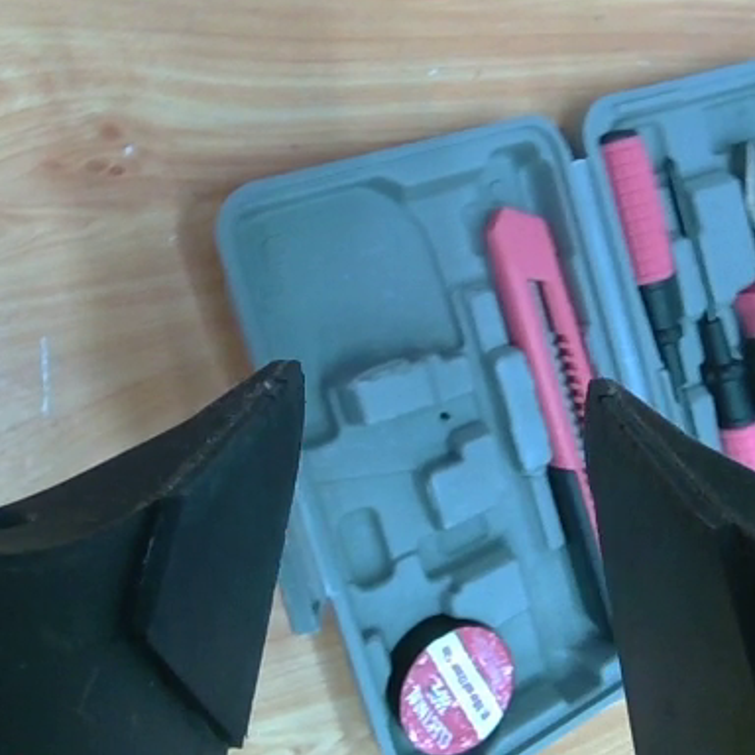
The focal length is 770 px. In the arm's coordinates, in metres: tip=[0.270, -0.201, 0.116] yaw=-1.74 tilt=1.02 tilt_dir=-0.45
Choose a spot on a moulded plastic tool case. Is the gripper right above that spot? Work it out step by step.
Moulded plastic tool case: at (356, 260)
Spot straight below the gripper: (311, 374)
Error right in the image ≈ 0.014 m
Error up in the image ≈ 0.037 m
Image right, in the arm's axes = (cos(yaw), sin(yaw)) = (cos(-1.74), sin(-1.74)) = (-0.168, -0.986)
Image up, in the arm's axes = (-sin(yaw), cos(yaw)) = (0.986, -0.168)
Move = error right × image right + error up × image up = 0.014 × (-0.168, -0.986) + 0.037 × (0.986, -0.168) = (0.034, -0.020) m
Target = tip + move = (0.270, -0.201) + (0.034, -0.020) = (0.304, -0.221) m
Distance to move = √(0.034² + (-0.020)²) = 0.039 m
Lined up (within 0.02 m)? 0.039 ≥ 0.02, so no
